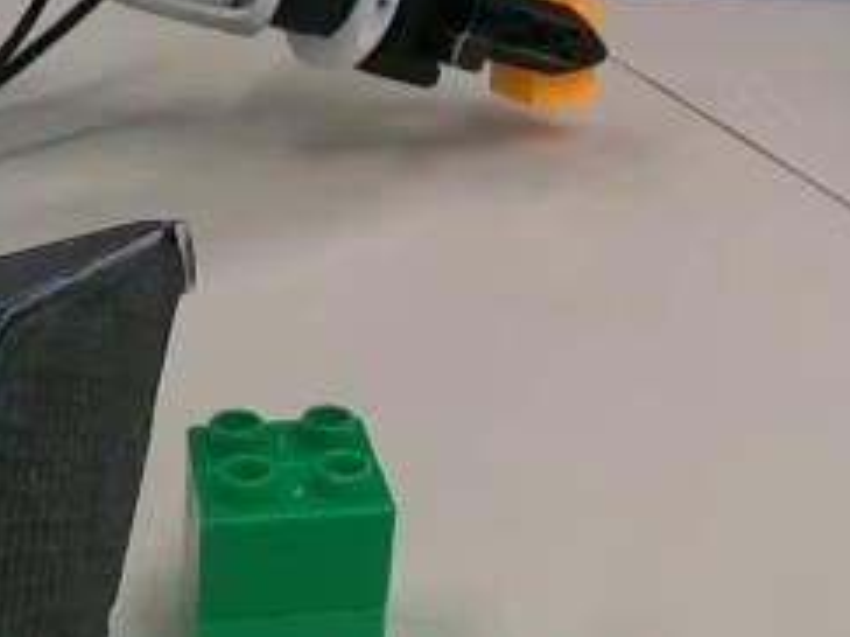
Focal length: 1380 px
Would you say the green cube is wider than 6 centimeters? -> nope
